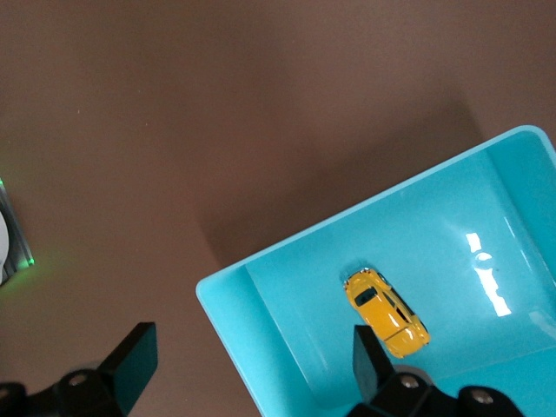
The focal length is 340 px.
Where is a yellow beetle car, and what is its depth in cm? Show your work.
Pixel: (371, 295)
Endpoints: (353, 273), (417, 350)
Apparent size = √((417 − 353)² + (350 − 273)²) = 100 px
True size ≈ 10.5 cm
Distance from the camera = focal length × true size / apparent size = 340 × 10.5 / 100 = 35.7 cm
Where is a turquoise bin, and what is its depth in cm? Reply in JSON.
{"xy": [460, 236], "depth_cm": 35.0}
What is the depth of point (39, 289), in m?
0.530
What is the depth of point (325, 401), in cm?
41.9
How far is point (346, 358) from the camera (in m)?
0.406
